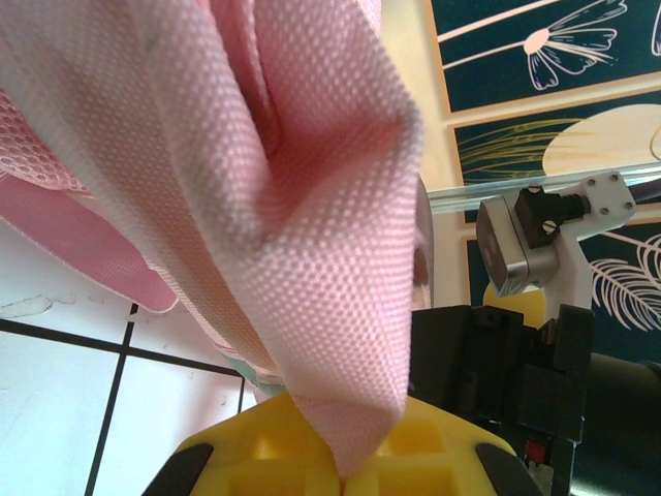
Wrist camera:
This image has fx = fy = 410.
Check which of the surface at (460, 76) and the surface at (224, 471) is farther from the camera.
the surface at (460, 76)
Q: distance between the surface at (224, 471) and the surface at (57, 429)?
approximately 13.8 centimetres
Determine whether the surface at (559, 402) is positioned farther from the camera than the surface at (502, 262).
no
